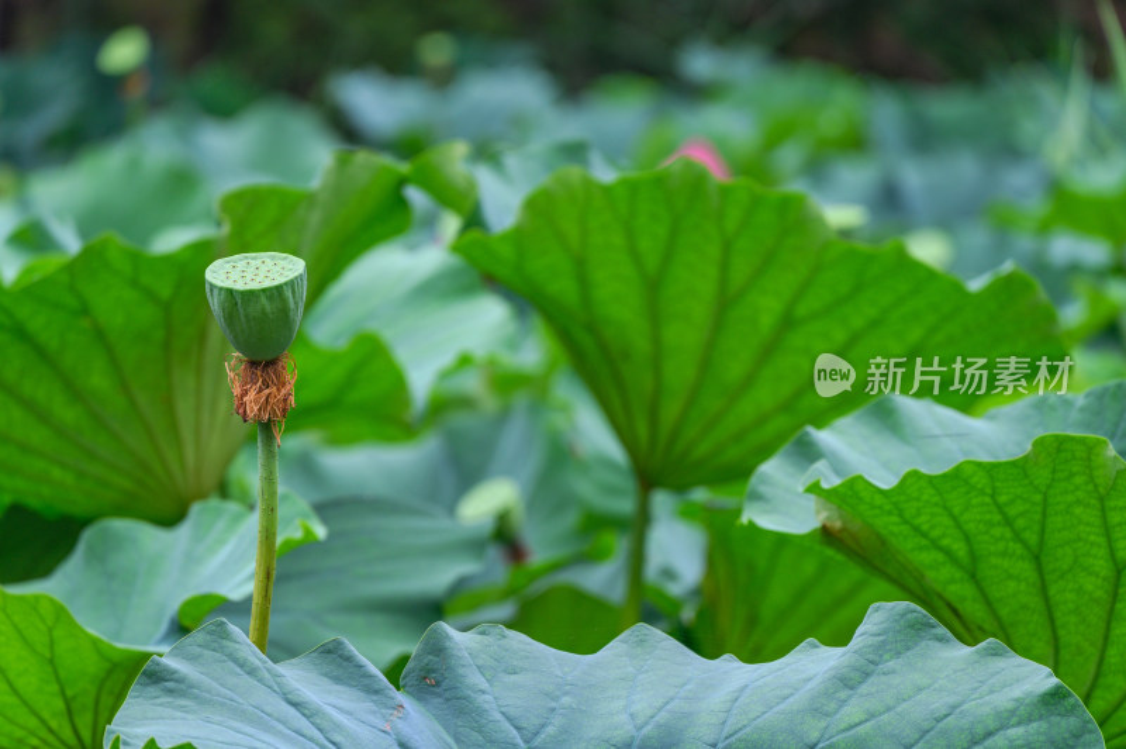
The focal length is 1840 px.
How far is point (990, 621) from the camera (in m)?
1.474
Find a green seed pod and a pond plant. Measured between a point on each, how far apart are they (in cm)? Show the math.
Green seed pod: pixel (258, 301), depth ≈ 124.7 cm
Pond plant: pixel (262, 382), depth ≈ 128.9 cm
Gap in the image plane ≈ 5.5 cm
Depth gap = 128.9 - 124.7 = 4.2 cm
Distance = √(gap in the image plane² + depth gap²) = √(5.5² + 4.2²) = 6.9 cm
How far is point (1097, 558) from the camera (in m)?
1.414
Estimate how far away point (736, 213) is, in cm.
184.8
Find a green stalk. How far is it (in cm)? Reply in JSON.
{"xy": [265, 537], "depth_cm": 132.0}
